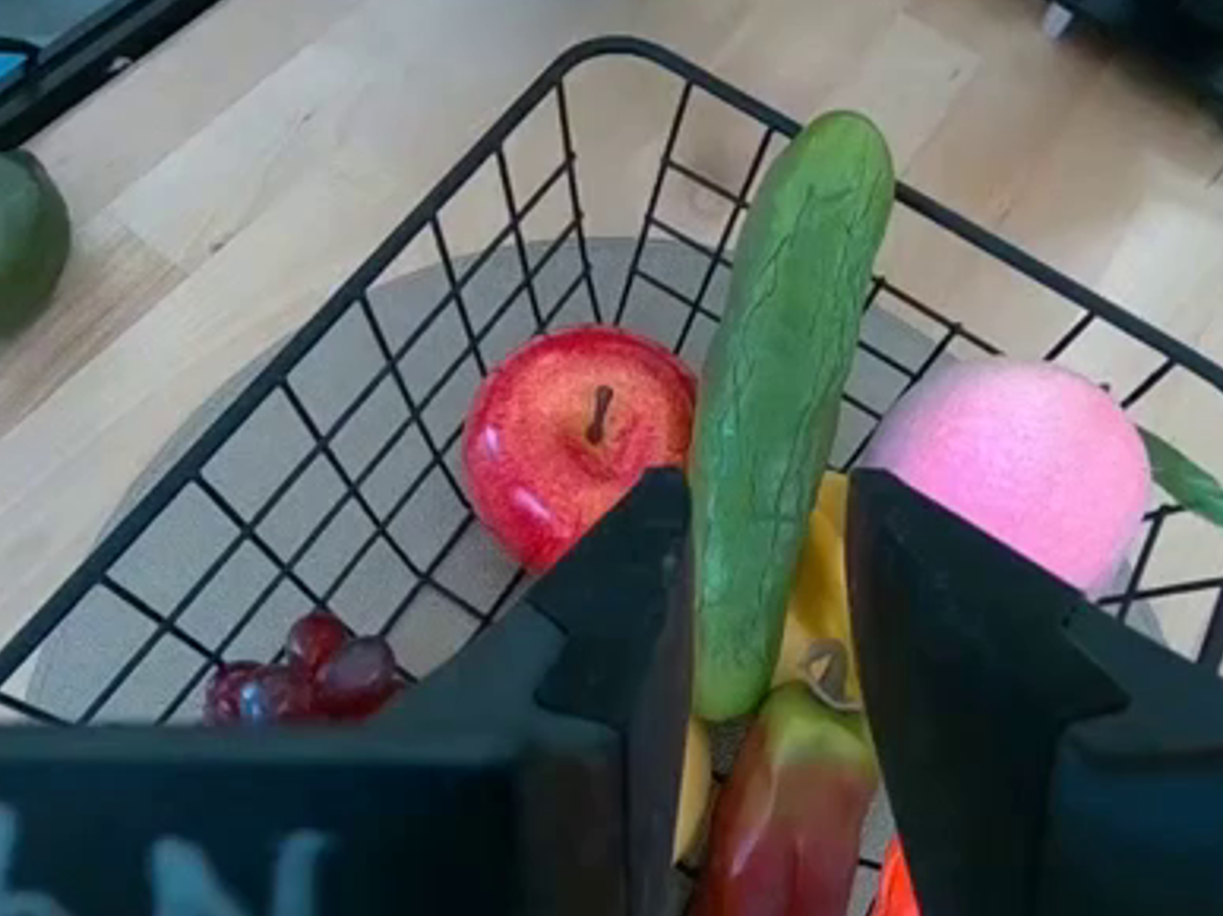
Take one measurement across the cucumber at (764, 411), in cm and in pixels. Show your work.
Actual size ≈ 3.5 cm
Opposite edges: (703, 396), (832, 428)
Size in the image = sqrt((832 - 703)^2 + (428 - 396)^2) = 133 px
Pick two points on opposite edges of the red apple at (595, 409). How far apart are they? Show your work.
Actual size ≈ 7.3 cm
Opposite edges: (476, 503), (668, 354)
Size in the image = sqrt((668 - 476)^2 + (503 - 354)^2) = 243 px
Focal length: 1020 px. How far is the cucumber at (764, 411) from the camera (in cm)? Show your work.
Depth = focal length * actual size / size in the image = 1020 * 3.5 / 133 = 26.8 cm
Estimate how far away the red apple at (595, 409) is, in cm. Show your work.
Depth = focal length * actual size / size in the image = 1020 * 7.3 / 243 = 30.6 cm
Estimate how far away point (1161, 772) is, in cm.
5.3
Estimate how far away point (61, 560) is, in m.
0.335
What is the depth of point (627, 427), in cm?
29.7
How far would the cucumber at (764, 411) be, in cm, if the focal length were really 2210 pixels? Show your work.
Depth = focal length * actual size / size in the image = 2210 * 3.5 / 133 = 58.2 cm
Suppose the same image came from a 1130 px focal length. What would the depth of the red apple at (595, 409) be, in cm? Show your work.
Depth = focal length * actual size / size in the image = 1130 * 7.3 / 243 = 33.9 cm
